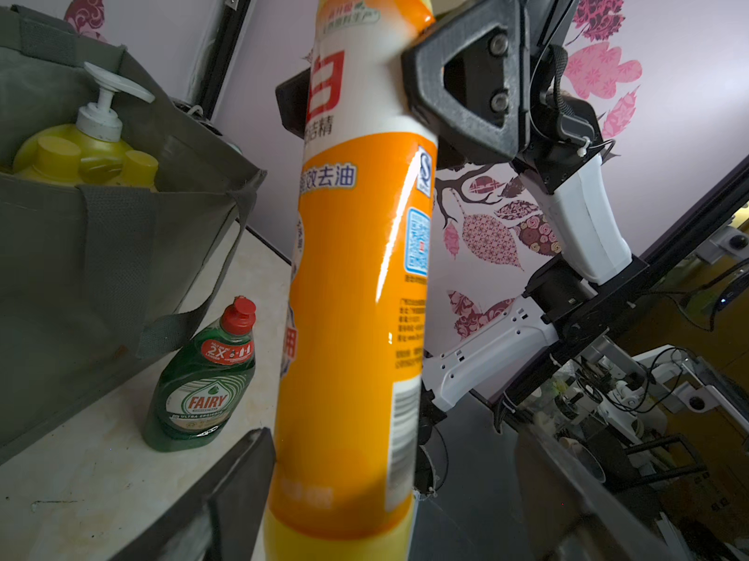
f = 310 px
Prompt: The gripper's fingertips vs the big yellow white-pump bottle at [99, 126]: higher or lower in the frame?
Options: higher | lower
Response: lower

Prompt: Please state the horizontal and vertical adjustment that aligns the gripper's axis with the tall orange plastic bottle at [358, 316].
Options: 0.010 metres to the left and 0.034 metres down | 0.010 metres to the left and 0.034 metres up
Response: 0.010 metres to the left and 0.034 metres up

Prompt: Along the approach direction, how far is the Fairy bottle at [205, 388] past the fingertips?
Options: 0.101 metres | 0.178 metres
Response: 0.178 metres

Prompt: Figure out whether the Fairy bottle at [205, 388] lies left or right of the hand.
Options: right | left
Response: left

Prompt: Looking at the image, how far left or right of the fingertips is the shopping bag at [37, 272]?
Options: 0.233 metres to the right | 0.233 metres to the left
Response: 0.233 metres to the left

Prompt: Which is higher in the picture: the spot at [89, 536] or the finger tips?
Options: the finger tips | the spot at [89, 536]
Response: the finger tips

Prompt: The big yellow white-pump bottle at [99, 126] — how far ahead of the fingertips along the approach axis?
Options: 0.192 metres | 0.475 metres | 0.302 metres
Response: 0.302 metres

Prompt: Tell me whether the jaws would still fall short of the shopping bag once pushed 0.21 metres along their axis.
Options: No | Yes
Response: No

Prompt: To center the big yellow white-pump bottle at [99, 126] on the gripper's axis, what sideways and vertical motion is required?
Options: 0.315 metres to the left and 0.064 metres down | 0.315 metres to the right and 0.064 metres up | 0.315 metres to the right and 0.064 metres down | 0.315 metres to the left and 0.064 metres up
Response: 0.315 metres to the left and 0.064 metres up

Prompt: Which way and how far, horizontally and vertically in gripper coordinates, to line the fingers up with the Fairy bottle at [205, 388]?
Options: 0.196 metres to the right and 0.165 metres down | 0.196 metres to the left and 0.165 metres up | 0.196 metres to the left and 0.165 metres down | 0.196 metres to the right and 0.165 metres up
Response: 0.196 metres to the left and 0.165 metres down

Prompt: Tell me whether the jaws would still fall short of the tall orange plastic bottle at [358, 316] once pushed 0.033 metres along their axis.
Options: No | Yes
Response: No

